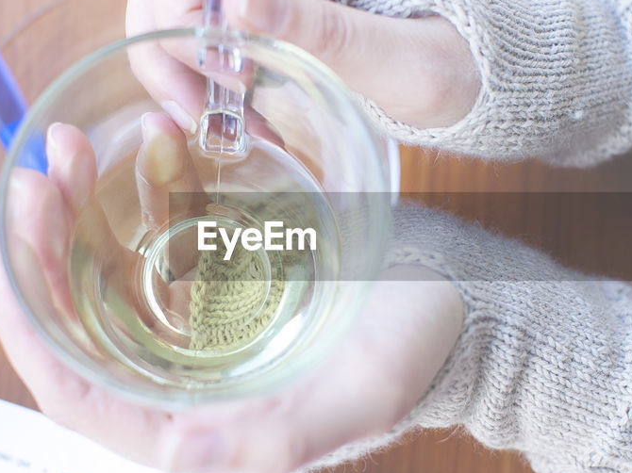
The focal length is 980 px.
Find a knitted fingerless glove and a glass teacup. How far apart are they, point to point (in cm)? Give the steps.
Knitted fingerless glove: at (609, 399), depth ≈ 27.4 cm
Glass teacup: at (207, 238), depth ≈ 26.9 cm
Gap across the image ≈ 12.0 cm
Depth gap = 27.4 - 26.9 = 0.5 cm
Total distance = √(gap across the image² + depth gap²) = √(12.0² + 0.5²) = 12.0 cm
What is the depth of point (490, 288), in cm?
27.0
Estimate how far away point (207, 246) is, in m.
0.269
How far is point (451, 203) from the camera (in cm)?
30.1
